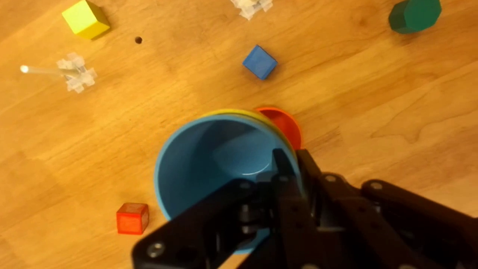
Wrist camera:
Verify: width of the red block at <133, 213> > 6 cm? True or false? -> False.
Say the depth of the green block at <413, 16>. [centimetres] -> Close to 30.0 cm.
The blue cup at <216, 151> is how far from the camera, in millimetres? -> I'd estimate 203 mm.
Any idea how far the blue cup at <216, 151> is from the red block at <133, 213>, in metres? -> Somewhere around 0.260 m.
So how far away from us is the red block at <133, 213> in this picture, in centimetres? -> I'd say 39.9 cm.
